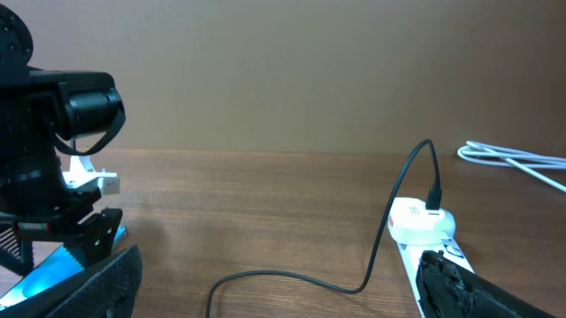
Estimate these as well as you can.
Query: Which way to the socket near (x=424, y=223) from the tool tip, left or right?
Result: Right.
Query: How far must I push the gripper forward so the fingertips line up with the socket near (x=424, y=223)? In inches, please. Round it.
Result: 8 in.
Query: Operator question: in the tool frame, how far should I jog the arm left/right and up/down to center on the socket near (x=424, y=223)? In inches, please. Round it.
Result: 6 in right, then 5 in down.
